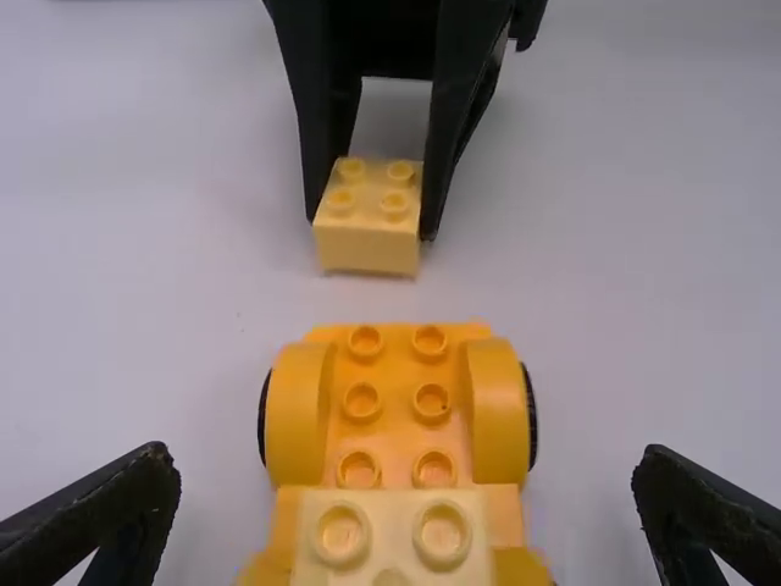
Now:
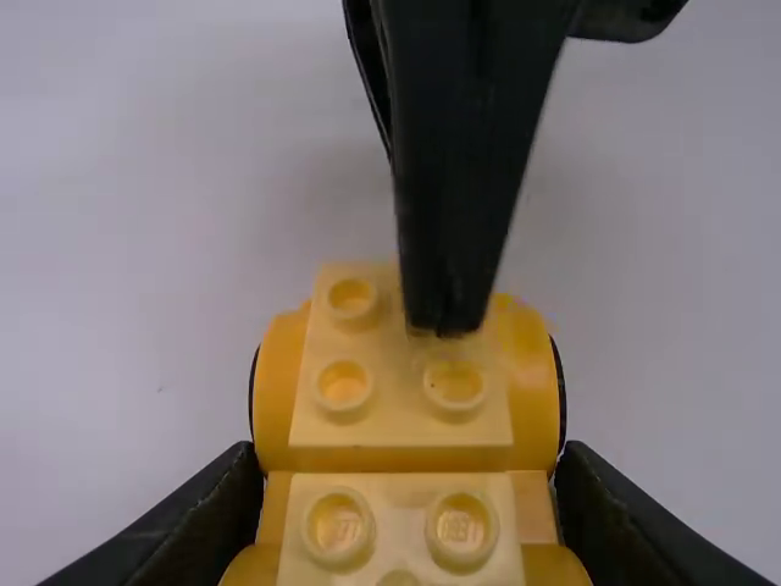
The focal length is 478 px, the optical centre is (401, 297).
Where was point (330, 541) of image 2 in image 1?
moved
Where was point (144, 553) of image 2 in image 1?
on the gripper
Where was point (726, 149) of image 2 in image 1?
[580, 207]
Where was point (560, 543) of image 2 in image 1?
on the gripper
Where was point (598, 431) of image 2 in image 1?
hidden
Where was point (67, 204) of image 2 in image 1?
out of view
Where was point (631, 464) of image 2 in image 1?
hidden
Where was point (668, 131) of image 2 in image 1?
[533, 188]
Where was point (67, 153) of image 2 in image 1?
out of view
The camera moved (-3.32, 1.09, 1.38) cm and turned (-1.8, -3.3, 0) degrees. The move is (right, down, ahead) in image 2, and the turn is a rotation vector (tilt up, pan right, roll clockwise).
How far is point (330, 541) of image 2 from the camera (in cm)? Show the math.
Same point in image 1: it moved, so can't triangulate
Depth by eye ≈ 6.3 cm
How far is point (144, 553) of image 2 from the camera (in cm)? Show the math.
Same point in image 1: it moves with the camera, so can't triangulate
Depth by eye ≈ 5.6 cm
